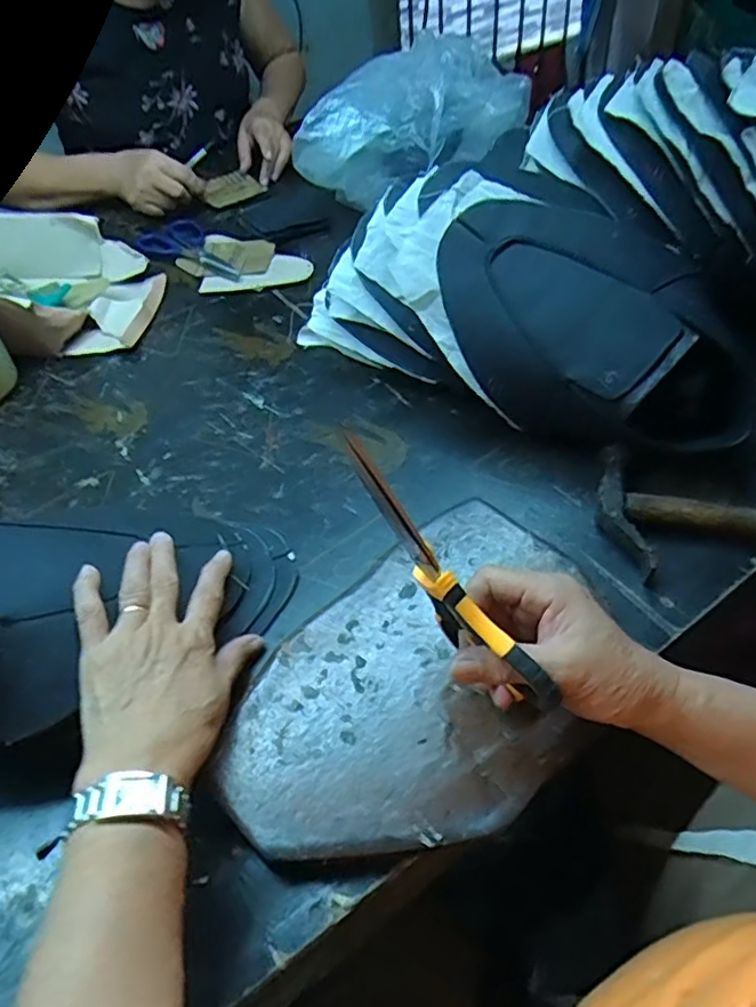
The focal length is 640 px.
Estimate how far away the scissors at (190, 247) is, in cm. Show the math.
Opposite edges: (132, 243), (241, 272)
True size across the view ≈ 13.9 cm
Apparent size = √((241 - 132)² + (272 - 243)²) = 113 px
Depth = focal length · true size / apparent size = 640 · 13.9 / 113 = 78.7 cm
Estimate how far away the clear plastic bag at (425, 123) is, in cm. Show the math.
Opposite edges: (305, 180), (525, 77)
True size across the view ≈ 30.5 cm
Apparent size = √((525 - 305)² + (180 - 77)²) = 243 px
Depth = focal length · true size / apparent size = 640 · 30.5 / 243 = 80.3 cm
